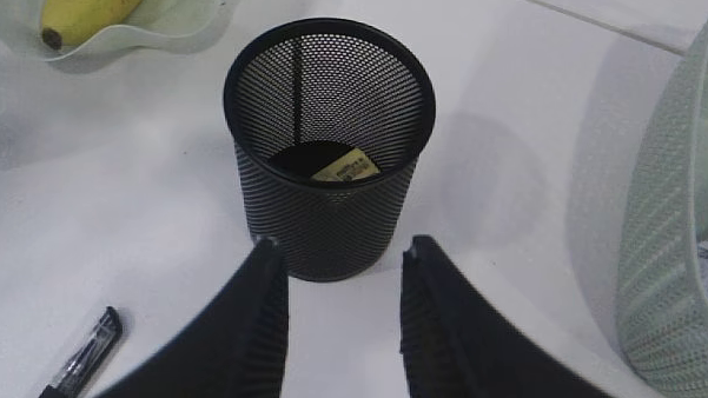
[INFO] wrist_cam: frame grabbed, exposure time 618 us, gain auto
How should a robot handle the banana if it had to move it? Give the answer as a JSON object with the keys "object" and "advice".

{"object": "banana", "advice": "grip it gently around the middle so it doesn't bruise"}

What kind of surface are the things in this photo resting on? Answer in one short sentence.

They are on a smooth white surface, probably a tabletop.

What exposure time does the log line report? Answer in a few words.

618 us

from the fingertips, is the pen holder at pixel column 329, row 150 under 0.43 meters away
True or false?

true

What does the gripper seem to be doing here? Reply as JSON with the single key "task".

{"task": "reaching toward the black mesh cup, perhaps to pick it up or to put something in it"}

